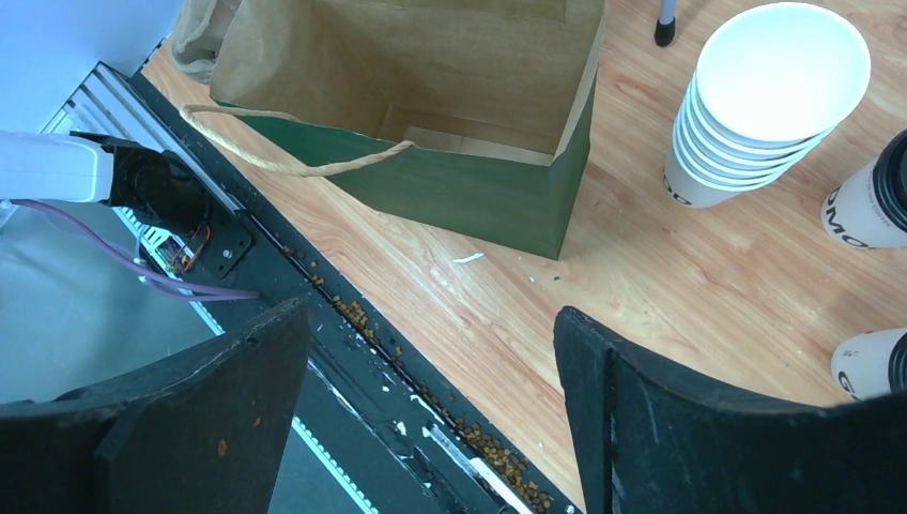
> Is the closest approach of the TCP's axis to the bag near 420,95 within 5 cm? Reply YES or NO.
NO
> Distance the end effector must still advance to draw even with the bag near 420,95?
31.9 cm
